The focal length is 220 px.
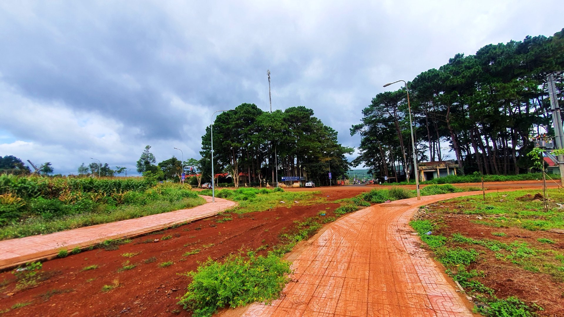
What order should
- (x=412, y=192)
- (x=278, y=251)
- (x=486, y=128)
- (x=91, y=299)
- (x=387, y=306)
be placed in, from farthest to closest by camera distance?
(x=486, y=128), (x=412, y=192), (x=278, y=251), (x=91, y=299), (x=387, y=306)

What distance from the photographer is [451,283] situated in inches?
120

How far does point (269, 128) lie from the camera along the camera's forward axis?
1533 inches

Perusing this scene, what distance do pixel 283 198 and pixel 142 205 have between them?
9.36m

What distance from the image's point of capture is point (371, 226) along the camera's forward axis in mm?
6914

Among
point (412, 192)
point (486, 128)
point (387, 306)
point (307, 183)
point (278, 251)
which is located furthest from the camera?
point (307, 183)

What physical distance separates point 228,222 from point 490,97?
108 ft

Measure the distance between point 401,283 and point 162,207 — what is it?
11.8m

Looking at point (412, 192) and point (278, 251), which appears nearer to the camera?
point (278, 251)

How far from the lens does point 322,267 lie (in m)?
3.88

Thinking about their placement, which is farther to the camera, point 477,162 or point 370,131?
point 370,131

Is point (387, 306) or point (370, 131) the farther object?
point (370, 131)

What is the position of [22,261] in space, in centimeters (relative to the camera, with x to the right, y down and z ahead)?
(-536, 213, 456)

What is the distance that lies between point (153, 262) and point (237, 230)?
290 cm

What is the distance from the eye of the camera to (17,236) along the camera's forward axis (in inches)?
257

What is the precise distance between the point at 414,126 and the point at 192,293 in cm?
4316

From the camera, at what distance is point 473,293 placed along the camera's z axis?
2750 mm

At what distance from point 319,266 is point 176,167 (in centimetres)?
6169

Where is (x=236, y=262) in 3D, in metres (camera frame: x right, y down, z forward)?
(-0.81, 1.84, 3.92)

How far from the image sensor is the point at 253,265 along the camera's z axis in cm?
386

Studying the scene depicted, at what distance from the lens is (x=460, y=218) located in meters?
7.06

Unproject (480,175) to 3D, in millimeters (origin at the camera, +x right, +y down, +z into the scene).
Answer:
(24380, 2078, 27203)

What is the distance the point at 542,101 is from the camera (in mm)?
27500
